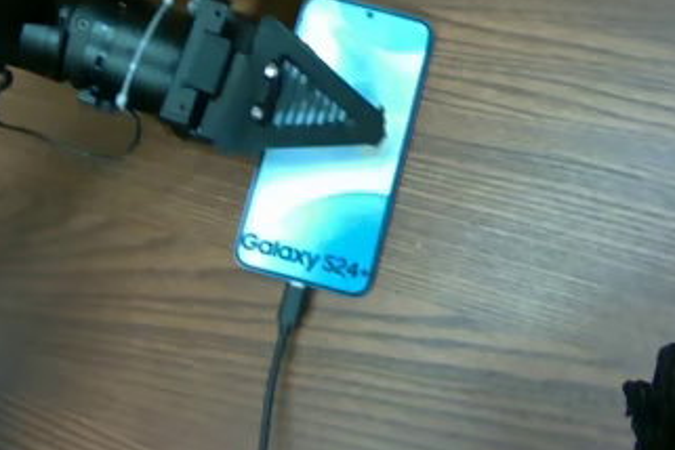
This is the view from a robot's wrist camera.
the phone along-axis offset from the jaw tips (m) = 0.254
